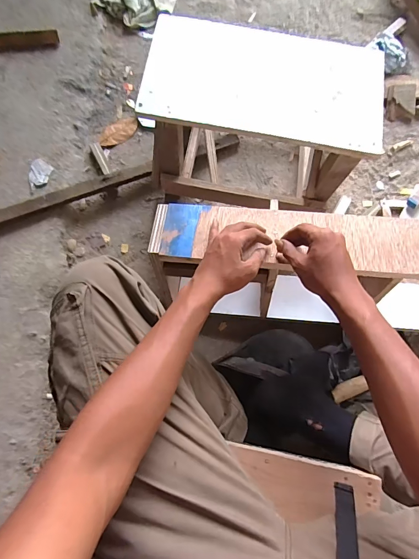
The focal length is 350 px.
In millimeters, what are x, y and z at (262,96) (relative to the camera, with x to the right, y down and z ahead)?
(93, -321, 603)

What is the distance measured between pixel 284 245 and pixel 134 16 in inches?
35.03

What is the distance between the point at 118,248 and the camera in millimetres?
808

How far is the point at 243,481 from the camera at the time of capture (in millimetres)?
420

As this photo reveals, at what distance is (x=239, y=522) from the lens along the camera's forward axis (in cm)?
39.1

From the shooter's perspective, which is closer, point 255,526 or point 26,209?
point 255,526

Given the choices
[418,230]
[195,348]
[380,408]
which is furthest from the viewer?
[195,348]

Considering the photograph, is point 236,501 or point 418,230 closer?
point 236,501

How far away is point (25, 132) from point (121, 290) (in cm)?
64.4

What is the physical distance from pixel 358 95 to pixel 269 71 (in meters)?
0.16

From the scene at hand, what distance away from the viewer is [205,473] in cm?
40.8

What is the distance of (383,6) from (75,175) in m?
1.02

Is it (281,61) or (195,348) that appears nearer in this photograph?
(281,61)

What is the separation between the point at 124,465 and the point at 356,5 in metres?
1.30

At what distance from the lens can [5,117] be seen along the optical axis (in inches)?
34.03

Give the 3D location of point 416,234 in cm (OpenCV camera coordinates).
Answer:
(32.9, -7.1, 55.1)

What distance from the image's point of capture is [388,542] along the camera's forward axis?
0.41 metres

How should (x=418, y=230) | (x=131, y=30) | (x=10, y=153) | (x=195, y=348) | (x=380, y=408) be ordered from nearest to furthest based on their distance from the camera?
(x=380, y=408) < (x=418, y=230) < (x=195, y=348) < (x=10, y=153) < (x=131, y=30)

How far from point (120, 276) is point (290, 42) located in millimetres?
562

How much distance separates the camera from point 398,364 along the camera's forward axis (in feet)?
1.17

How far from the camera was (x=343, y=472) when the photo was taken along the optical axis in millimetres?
500

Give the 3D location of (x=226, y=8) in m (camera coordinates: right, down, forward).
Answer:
(0.048, -0.792, 0.998)

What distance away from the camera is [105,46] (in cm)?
94.0
